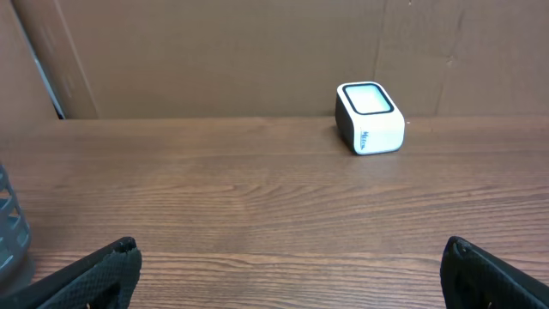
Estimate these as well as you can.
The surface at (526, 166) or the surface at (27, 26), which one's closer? The surface at (526, 166) is closest.
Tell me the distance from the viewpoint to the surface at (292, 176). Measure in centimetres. Estimated at 42.5 centimetres.
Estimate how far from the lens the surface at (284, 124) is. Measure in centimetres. I'd estimate 59.1 centimetres.
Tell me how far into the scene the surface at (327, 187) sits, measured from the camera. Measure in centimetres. That's 39.9 centimetres.
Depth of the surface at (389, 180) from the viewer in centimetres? The surface at (389, 180) sits about 40.9 centimetres away.
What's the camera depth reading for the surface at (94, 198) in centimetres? Somewhere near 39.2 centimetres.
